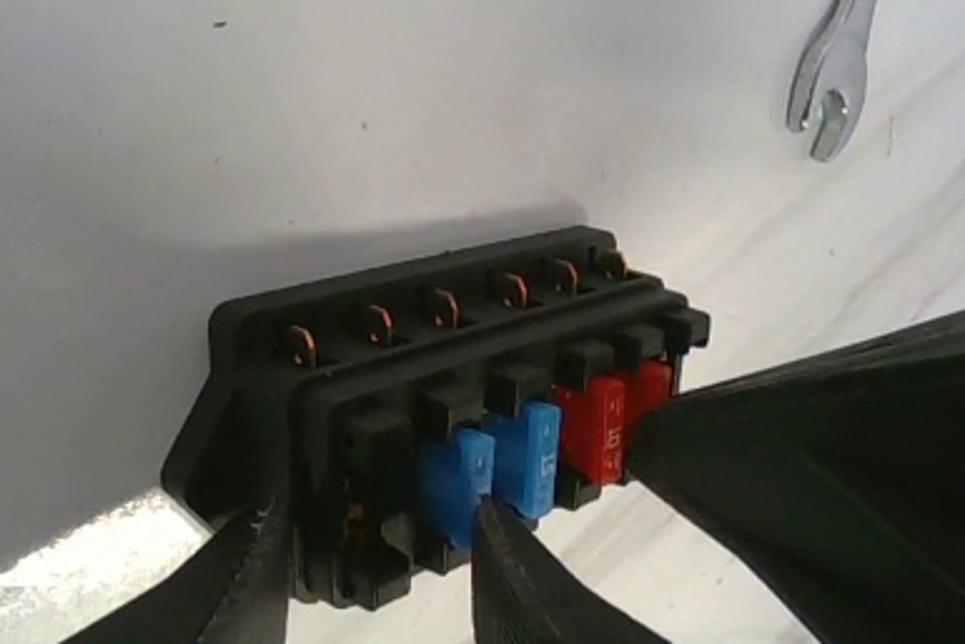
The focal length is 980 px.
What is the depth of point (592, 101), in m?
0.198
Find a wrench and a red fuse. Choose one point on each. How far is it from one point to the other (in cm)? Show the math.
Wrench: at (833, 73), depth ≈ 25.3 cm
Red fuse: at (592, 414), depth ≈ 16.7 cm
Gap across the image ≈ 11.9 cm
Depth gap = 25.3 - 16.7 = 8.6 cm
Straight-line distance = √(gap across the image² + depth gap²) = √(11.9² + 8.6²) = 14.7 cm
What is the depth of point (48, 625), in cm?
14.8
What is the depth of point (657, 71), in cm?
20.9
